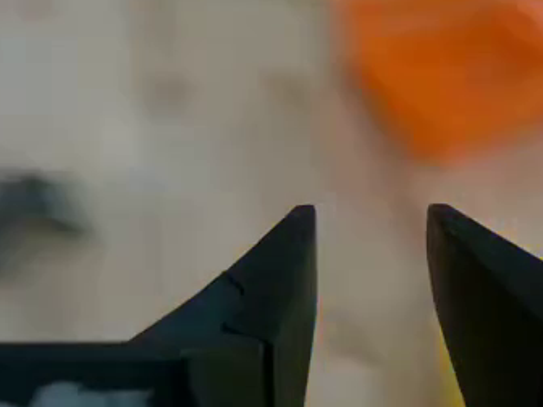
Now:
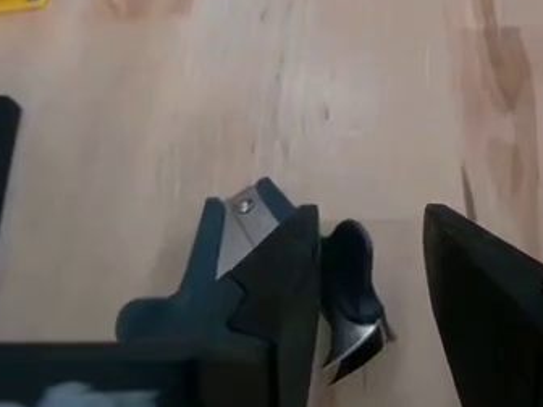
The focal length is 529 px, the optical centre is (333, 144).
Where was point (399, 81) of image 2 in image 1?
[111, 115]
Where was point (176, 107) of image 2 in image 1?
out of view
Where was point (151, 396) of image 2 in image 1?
on the gripper
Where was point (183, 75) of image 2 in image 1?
out of view
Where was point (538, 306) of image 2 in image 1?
on the gripper
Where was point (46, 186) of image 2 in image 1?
out of view
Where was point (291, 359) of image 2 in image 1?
on the gripper
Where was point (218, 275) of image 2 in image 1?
on the gripper
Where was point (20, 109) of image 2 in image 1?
out of view
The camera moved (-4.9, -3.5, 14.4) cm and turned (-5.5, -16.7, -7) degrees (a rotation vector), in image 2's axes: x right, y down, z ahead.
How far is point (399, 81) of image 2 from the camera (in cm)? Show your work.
In image 1: (111, 115)
Lens distortion: small
Corrected for the turn = (111, 115) rotated by (5.5, 16.7, 7) degrees = (283, 51)
Parallax in x = 283 − 399 = -116 px
Pixels from centre = 283 − 333 = -50 px
Depth = (focal length × move right − pixels from centre × move ahead) / parallax = (529 × (-4.9) − (-50) × 14.4) / (-116) = (-2592.1 − (-720)) / (-116) = -1872.1 / (-116) = 16.1 cm
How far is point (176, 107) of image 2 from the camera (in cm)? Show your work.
In image 1: out of view, so can't triangulate
Depth ≈ 16.5 cm
